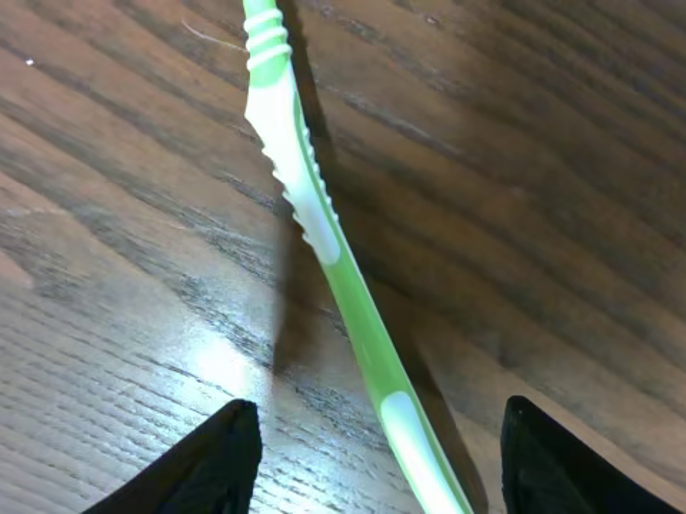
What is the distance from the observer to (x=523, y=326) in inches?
4.17

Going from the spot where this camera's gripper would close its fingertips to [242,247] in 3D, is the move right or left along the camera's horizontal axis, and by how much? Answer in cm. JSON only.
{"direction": "left", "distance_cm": 2.7}

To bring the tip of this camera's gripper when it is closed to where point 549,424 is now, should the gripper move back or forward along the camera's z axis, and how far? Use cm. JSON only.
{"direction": "back", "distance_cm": 1.9}

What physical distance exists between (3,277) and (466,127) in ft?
0.363

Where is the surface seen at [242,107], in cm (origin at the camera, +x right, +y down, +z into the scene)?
(-2.2, -3.2, 10.2)

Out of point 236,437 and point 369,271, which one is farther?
point 369,271

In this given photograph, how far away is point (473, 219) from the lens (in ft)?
0.338

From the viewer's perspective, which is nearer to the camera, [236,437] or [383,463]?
[236,437]

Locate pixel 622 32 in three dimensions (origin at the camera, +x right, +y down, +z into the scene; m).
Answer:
(0.060, -0.048, 0.096)

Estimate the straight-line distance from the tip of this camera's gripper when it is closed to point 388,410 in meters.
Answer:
0.007

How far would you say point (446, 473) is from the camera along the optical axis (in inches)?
4.00

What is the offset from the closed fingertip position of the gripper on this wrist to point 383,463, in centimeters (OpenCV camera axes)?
(0.6, 1.6, 1.7)

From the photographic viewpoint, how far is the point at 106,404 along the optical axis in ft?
0.373

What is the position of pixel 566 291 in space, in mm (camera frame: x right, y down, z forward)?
(52, 8, 104)

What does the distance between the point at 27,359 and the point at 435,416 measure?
3.84 inches

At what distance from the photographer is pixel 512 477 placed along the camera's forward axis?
0.086m

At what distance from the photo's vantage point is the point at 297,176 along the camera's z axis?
9.5cm

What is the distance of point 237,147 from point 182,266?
3.0 cm

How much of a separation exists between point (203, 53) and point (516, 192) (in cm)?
7.4

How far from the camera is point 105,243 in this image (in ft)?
0.354

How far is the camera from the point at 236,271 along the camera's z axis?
0.107m

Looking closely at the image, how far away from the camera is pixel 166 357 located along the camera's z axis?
0.111 m

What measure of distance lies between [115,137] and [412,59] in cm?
6.7

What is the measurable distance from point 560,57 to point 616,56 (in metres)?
0.012

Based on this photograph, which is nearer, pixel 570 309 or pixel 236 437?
pixel 236 437
